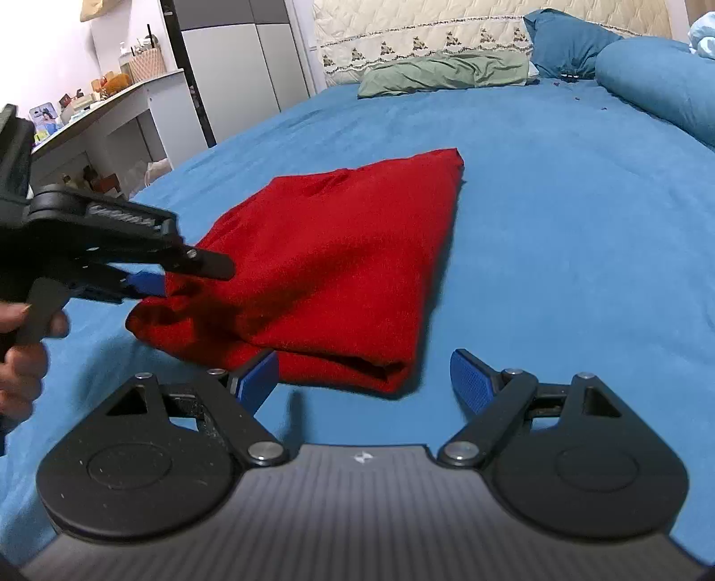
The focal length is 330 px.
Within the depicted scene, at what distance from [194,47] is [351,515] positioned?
1382mm

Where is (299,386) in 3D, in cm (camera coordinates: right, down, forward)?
(-3.6, 5.6, 17.9)

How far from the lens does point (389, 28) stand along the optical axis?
1.099m

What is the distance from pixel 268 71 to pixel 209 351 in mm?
1577

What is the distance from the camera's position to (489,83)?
0.864 metres

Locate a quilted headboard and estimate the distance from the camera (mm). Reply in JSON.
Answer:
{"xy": [425, 27], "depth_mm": 1056}

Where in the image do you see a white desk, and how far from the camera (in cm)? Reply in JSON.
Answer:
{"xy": [111, 103], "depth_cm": 65.0}

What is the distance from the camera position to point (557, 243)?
0.240 m

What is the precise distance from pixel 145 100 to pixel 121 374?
901 millimetres

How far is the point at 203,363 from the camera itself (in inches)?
7.64

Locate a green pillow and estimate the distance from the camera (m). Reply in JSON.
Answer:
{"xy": [447, 72], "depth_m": 0.888}

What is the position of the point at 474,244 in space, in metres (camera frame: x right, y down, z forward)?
(0.091, -0.035, 0.260)

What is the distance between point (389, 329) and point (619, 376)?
133mm

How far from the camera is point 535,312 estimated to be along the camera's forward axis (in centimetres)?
18.9

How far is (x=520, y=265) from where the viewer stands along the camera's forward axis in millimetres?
230

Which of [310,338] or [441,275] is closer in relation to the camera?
[310,338]

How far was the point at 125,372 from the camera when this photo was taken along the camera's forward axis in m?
0.207

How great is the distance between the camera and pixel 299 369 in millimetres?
176

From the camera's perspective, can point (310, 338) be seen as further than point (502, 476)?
Yes

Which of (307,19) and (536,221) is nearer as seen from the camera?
(536,221)
